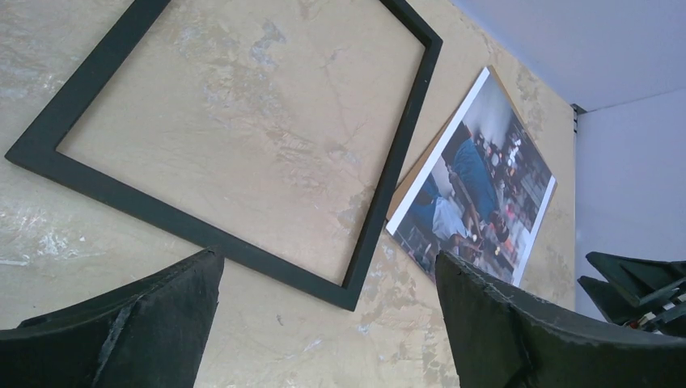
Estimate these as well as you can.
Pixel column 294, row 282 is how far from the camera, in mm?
About 364 millimeters from the camera.
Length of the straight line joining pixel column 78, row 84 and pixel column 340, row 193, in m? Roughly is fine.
It's about 0.27 meters.
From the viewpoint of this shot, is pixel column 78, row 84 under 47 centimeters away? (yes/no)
yes
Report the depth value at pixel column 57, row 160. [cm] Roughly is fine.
27 centimeters from the camera.
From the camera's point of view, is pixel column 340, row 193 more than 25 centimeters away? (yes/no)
yes
